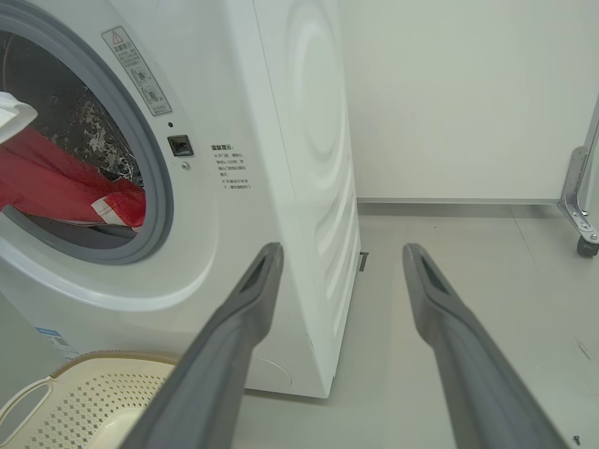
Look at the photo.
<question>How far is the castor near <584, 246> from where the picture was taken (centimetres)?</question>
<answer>68.2</answer>
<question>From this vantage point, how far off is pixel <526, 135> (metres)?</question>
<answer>0.746</answer>
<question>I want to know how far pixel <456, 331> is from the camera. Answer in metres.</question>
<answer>0.070</answer>
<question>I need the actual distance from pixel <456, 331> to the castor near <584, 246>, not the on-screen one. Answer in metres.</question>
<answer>0.904</answer>
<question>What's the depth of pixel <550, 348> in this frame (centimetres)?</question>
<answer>51.9</answer>
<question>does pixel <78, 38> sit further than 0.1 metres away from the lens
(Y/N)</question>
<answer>Y</answer>
